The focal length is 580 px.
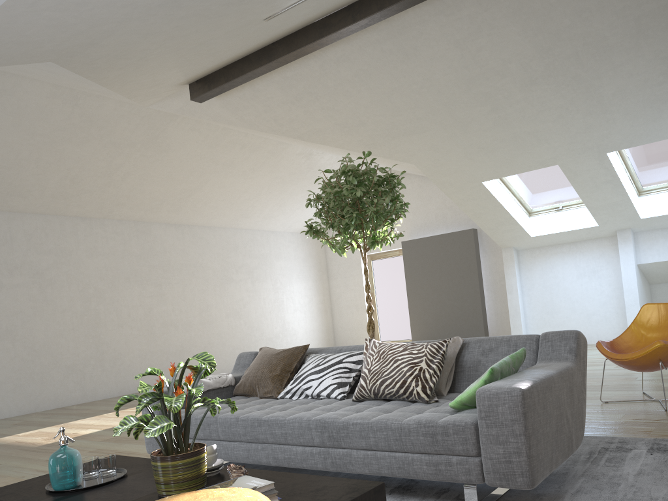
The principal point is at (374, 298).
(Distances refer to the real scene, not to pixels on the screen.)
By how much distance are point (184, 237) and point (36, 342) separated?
3.07 meters

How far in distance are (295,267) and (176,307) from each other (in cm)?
316

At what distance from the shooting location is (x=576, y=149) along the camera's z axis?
6.96m

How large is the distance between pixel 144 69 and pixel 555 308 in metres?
7.05

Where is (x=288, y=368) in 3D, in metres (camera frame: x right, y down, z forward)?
(-0.55, 0.46, 3.76)

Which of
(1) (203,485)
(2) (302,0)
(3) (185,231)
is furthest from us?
(3) (185,231)

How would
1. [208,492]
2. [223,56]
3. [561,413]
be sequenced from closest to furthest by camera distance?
[208,492]
[561,413]
[223,56]

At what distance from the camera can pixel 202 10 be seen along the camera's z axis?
3858 mm

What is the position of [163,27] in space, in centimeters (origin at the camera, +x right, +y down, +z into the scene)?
(-143, -184, 393)

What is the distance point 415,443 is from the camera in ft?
8.19

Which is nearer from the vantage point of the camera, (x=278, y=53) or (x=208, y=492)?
(x=208, y=492)

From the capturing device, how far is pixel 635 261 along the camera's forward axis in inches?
344

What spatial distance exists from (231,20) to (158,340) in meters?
6.44

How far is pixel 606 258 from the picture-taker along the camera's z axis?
9045mm

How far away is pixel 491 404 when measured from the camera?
229cm

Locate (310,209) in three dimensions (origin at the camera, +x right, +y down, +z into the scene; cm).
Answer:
(-129, -183, 1181)

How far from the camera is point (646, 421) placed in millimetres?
3734

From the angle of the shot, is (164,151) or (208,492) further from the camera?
(164,151)

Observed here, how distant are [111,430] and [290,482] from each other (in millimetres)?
4380

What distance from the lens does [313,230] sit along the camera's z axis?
4148 millimetres

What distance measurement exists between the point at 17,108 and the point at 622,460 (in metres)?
6.83

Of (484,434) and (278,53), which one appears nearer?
(484,434)

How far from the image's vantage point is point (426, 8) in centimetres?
523
